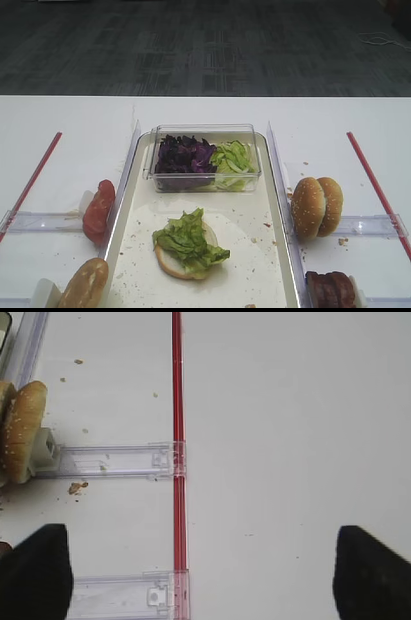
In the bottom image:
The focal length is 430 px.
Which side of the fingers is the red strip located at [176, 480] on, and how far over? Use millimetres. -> left 23
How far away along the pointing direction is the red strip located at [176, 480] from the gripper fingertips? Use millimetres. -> 257
